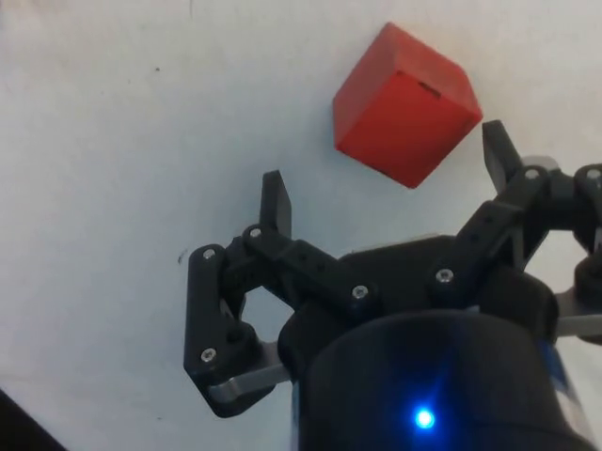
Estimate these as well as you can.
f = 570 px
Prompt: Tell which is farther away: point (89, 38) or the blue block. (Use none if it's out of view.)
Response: none

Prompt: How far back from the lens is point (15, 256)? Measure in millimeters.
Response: About 397 mm from the camera.

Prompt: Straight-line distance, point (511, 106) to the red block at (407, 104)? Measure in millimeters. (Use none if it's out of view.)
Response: I'd say 86 mm.

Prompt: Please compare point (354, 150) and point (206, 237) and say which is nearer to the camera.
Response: Point (354, 150) sits closer.

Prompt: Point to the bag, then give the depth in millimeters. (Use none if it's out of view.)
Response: none

